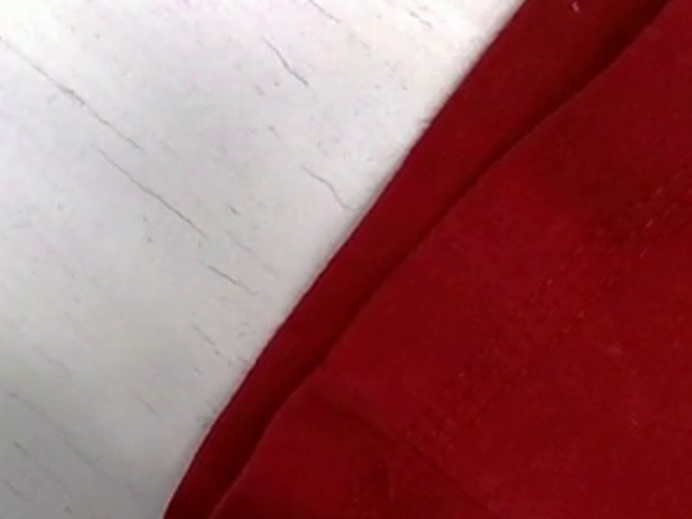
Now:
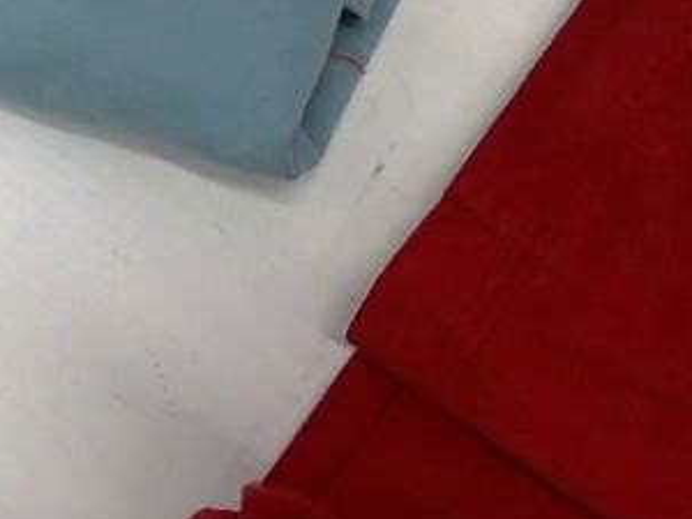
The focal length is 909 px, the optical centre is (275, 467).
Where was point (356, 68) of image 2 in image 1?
out of view
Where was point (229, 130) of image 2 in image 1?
out of view
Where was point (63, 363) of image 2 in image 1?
out of view
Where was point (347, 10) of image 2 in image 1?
out of view
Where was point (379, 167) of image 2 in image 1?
out of view
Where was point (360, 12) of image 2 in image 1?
out of view
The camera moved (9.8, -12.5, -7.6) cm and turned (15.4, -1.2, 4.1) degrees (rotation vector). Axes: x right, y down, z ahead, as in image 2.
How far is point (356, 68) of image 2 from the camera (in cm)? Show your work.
In image 1: out of view, so can't triangulate
Estimated depth ~ 18.8 cm
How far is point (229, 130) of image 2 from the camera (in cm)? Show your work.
In image 1: out of view, so can't triangulate
Estimated depth ~ 17.4 cm
